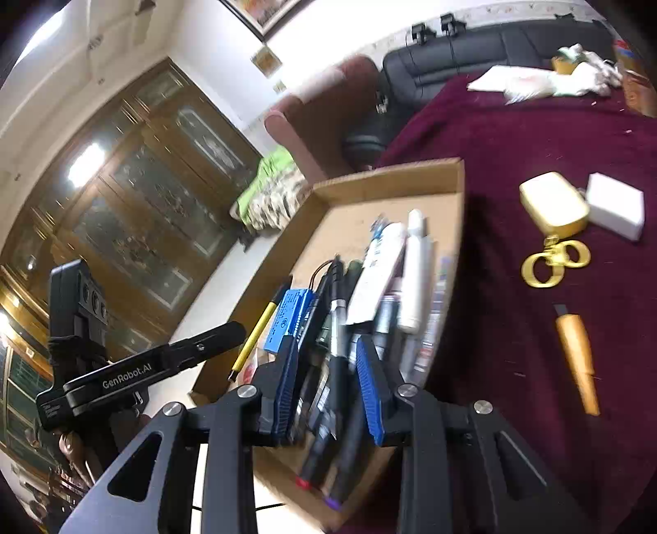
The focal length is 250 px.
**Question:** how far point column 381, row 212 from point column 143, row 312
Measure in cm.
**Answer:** The distance is about 305.8 cm.

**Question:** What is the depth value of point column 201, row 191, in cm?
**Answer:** That's 262.4 cm.

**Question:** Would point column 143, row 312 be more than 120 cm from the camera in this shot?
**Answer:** Yes.

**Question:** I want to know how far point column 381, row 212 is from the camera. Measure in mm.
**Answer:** It's roughly 281 mm from the lens.

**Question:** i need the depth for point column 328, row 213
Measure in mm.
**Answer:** I'd estimate 348 mm.

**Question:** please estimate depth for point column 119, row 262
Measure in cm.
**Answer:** I'd estimate 208.7 cm.

